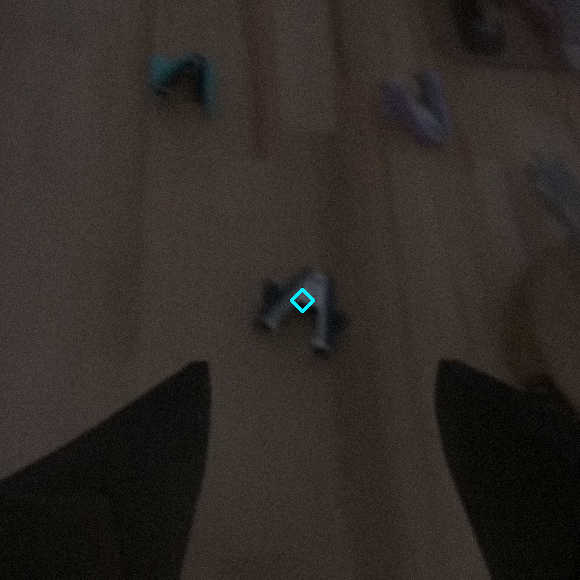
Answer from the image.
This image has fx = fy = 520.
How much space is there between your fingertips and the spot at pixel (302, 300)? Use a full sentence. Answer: The gap between the jaw tips and the spot at pixel (302, 300) is about 19.6 cm.
